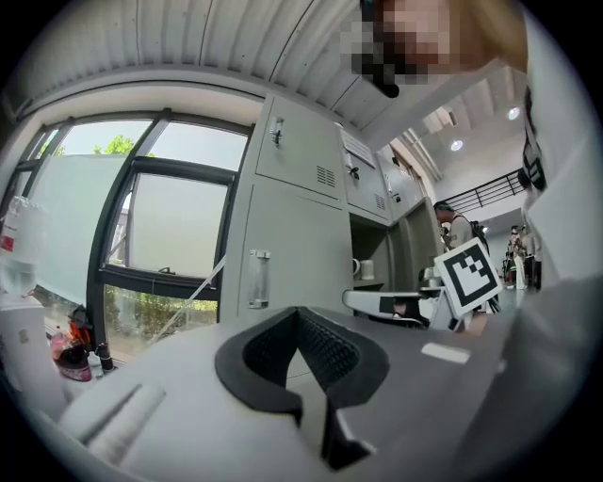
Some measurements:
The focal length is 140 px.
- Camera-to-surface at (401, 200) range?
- 68.9 centimeters
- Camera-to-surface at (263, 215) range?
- 28.9 centimeters
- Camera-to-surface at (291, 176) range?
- 34.8 centimeters
